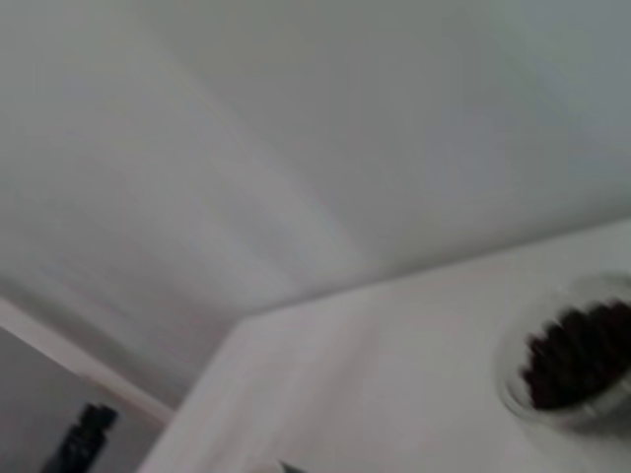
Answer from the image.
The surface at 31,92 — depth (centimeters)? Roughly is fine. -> 68cm.
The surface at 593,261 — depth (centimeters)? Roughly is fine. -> 42cm.
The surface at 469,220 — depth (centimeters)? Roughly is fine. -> 53cm.
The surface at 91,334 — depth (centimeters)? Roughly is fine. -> 131cm.
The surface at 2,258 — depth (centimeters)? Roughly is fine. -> 118cm.
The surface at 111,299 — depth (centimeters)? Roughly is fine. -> 108cm.
